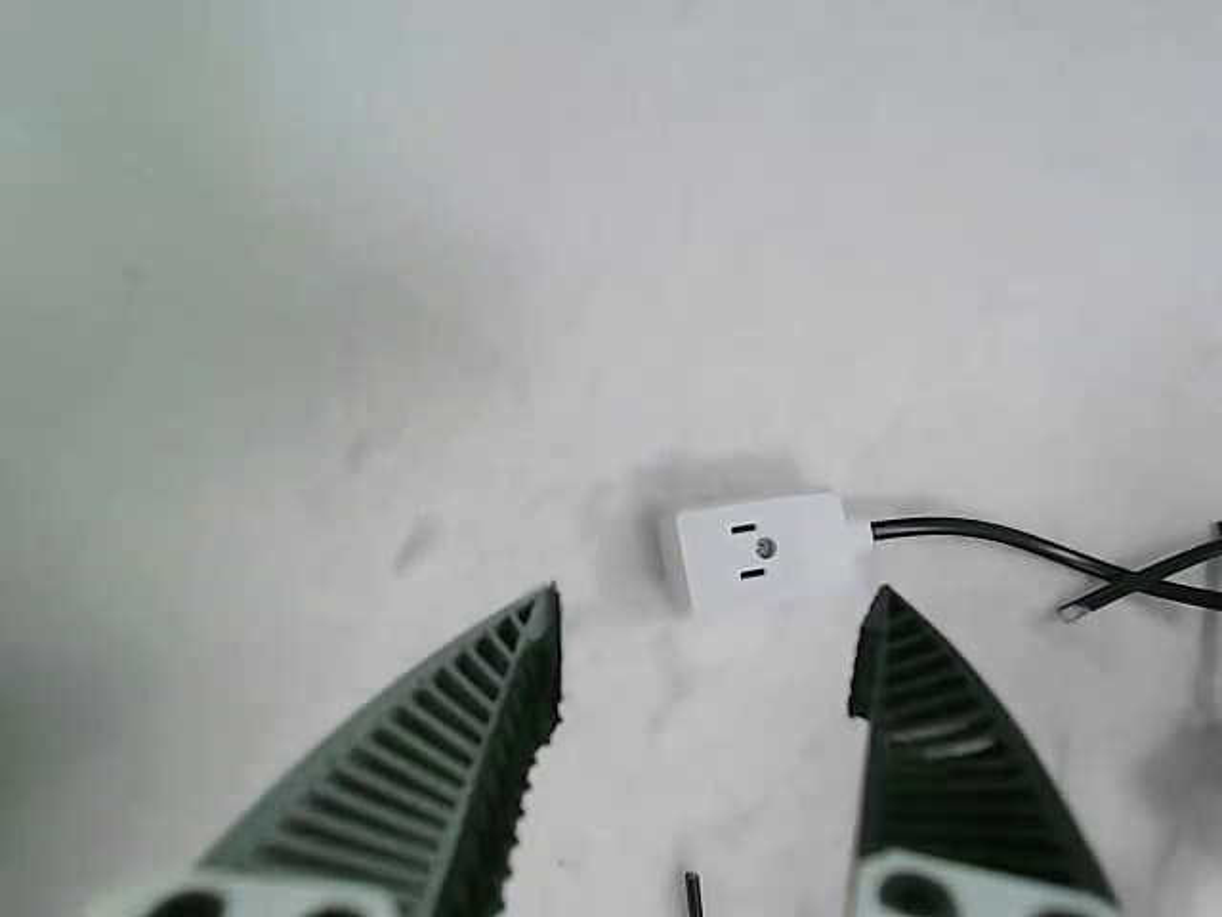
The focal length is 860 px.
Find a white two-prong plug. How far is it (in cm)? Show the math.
Location: (778, 549)
Edge pixels: (664, 565), (869, 539)
Apparent size = sqrt((869 - 664)**2 + (565 - 539)**2) = 207 px
Real size ~ 6.4 cm
Distance = focal length * real size / apparent size = 860 * 6.4 / 207 = 26.6 cm
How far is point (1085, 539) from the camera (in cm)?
27.1
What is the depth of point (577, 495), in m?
0.254
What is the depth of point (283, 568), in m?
0.238
